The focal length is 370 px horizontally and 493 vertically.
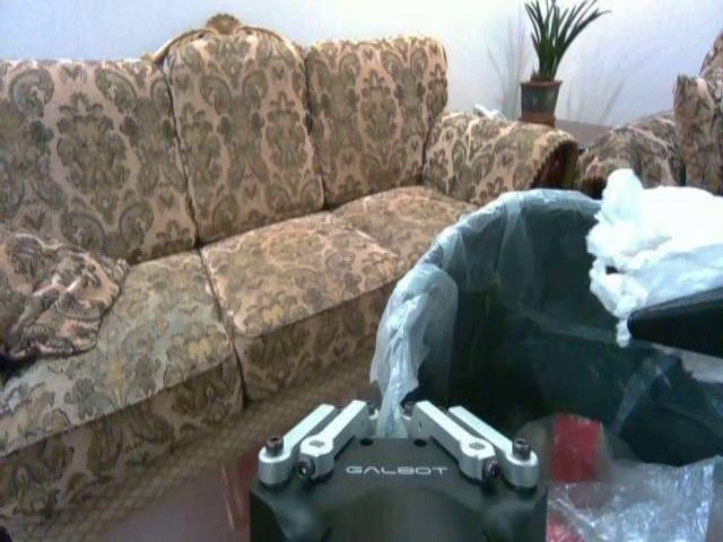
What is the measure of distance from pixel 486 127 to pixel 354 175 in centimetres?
61.8

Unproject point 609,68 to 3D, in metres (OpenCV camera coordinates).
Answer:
(1.884, -1.183, 2.817)

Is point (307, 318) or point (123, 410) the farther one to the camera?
point (307, 318)

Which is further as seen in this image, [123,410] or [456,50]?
[456,50]

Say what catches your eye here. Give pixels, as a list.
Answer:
- liner (407, 328)

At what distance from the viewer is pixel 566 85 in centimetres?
306.0

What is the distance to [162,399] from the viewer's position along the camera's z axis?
87.1cm

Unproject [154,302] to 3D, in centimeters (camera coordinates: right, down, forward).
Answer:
(-62.2, 6.4, 108.1)

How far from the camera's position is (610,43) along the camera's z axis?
2.784 m

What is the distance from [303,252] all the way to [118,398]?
0.611 m

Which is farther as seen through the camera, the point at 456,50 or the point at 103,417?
the point at 456,50

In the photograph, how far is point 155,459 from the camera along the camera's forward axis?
2.940 feet

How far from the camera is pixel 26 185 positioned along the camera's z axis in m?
1.134

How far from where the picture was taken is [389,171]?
1768 mm

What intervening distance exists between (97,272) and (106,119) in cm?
41.8

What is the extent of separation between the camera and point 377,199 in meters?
1.680

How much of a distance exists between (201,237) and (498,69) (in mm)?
2120

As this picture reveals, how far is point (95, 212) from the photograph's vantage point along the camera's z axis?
1.229 metres
